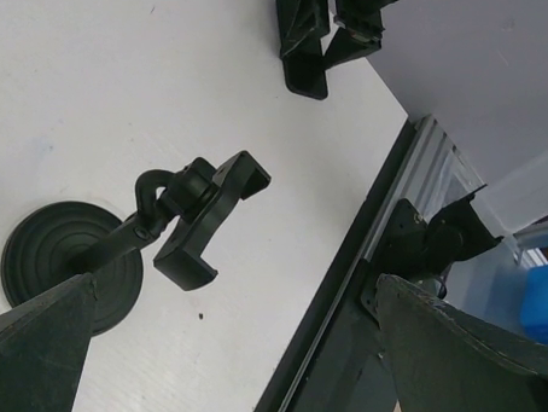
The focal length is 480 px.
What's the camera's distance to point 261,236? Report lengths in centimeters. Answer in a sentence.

Along the camera's viewing axis, point 261,236 is 51.2 cm out.

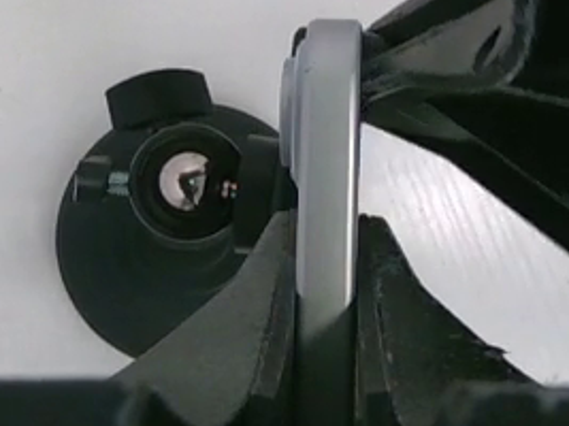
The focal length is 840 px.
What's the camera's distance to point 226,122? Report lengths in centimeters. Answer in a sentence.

Along the camera's viewing axis, point 226,122 is 35.2 cm out.

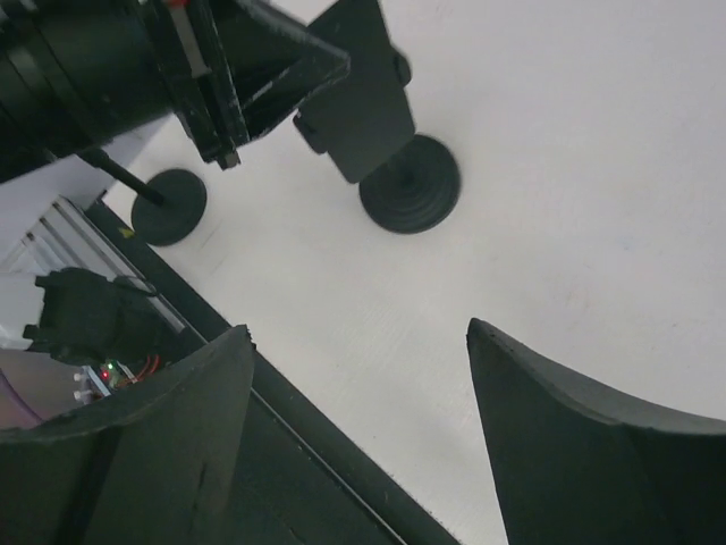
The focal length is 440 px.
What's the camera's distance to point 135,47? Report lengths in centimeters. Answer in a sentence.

Along the camera's viewing axis, point 135,47 is 17.3 cm out.

